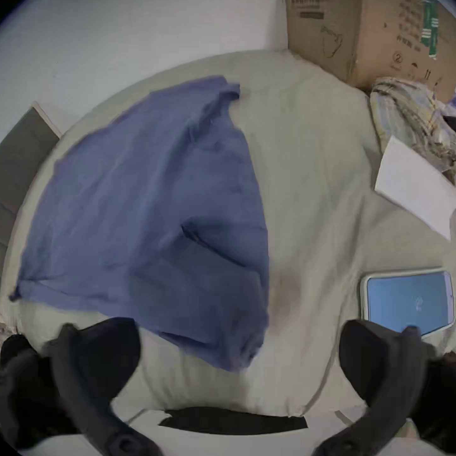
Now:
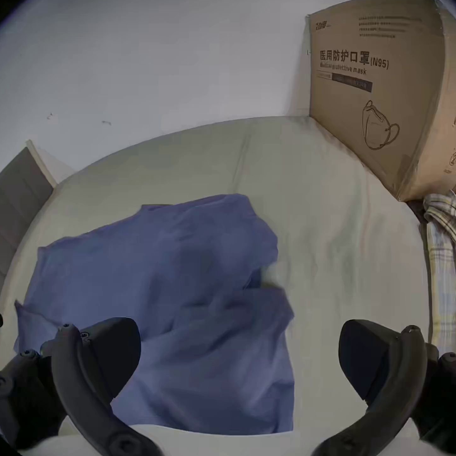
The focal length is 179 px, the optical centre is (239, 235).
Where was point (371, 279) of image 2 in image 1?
[312, 104]
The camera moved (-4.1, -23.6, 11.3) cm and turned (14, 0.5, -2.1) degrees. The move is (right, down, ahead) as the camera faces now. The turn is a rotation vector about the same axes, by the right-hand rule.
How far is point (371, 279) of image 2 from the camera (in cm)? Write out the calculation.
Same point in image 1: (312, 104)
Lens distortion: too large to triangulate
Depth: about 20.3 cm
